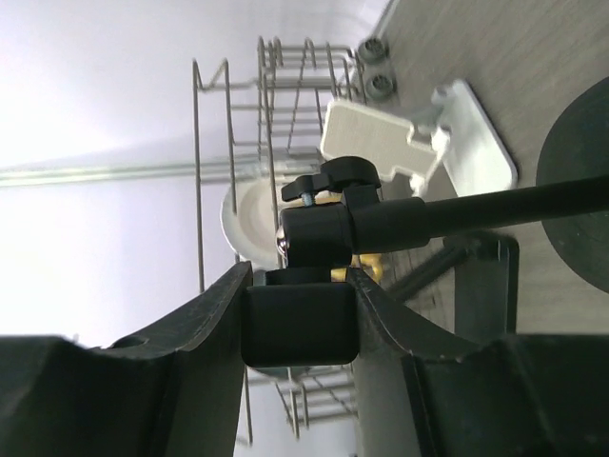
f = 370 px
In three-dimensional space, how far apart are pixel (115,319) and pixel (438,294)?

71.0cm.

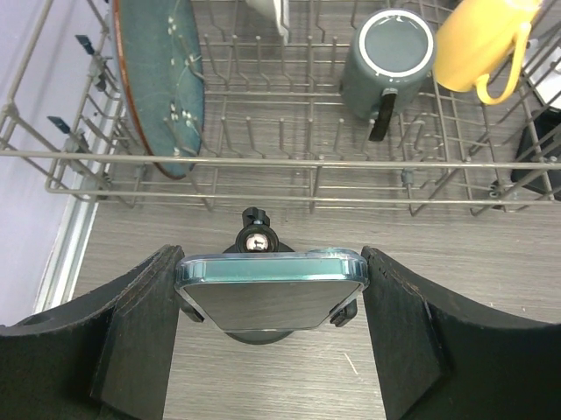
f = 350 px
In three-dimensional space, how far apart are pixel (323,241) and pixel (303,68)?

24.5cm.

